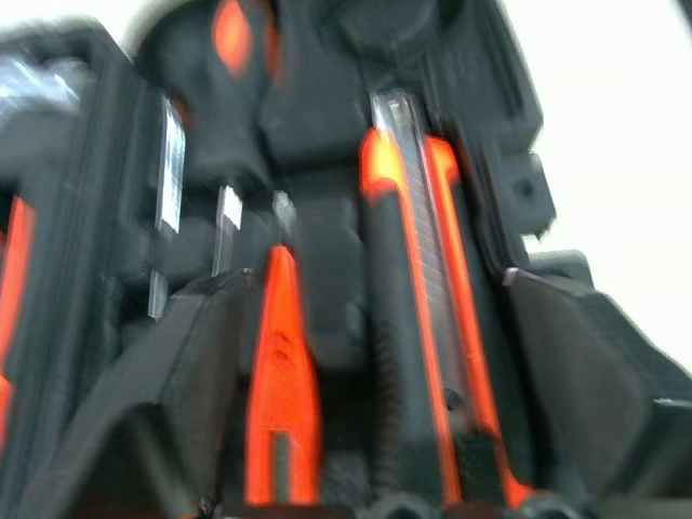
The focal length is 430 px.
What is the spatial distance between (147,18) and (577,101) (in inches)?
6.77

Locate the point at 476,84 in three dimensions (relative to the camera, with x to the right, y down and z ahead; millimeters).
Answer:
(41, -55, 132)

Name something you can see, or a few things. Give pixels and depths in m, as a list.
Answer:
- small orange tester screwdriver (280, 389): 0.106 m

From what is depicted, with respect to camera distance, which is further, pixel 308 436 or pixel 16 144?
pixel 16 144

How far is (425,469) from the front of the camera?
3.39 inches

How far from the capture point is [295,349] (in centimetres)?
11.1

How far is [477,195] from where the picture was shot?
11.9cm

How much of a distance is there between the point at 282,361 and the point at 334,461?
1.09 inches

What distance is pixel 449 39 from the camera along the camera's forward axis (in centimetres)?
14.4

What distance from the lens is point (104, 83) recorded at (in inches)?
6.51

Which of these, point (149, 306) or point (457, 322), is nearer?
point (457, 322)

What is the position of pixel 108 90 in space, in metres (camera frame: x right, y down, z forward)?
(-0.091, -0.066, 0.163)

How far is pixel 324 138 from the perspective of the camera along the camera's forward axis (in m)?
0.140

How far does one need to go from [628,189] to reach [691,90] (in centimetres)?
4.3

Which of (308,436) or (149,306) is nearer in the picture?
(308,436)

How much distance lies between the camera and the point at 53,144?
0.162 m

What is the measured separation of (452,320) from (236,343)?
0.053m

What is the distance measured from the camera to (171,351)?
0.212 feet
